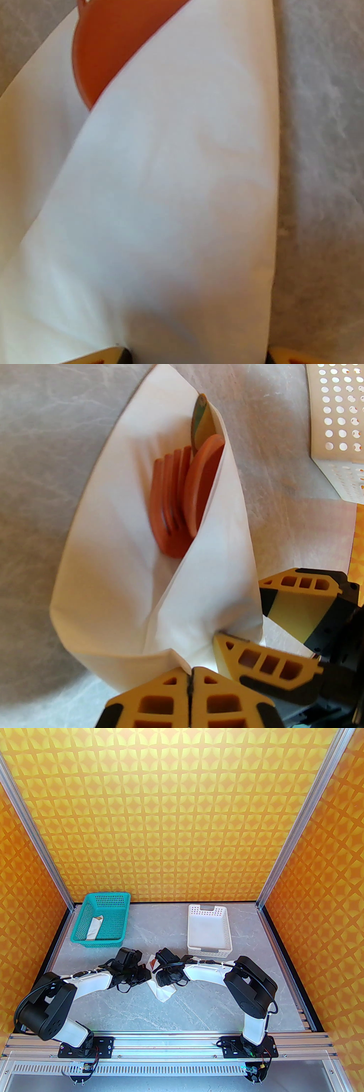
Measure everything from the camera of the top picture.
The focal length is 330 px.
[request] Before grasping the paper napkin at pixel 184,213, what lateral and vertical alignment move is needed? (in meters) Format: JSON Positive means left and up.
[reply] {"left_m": 0.003, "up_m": 0.047}
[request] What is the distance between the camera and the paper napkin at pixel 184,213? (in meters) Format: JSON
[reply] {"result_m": 0.071}
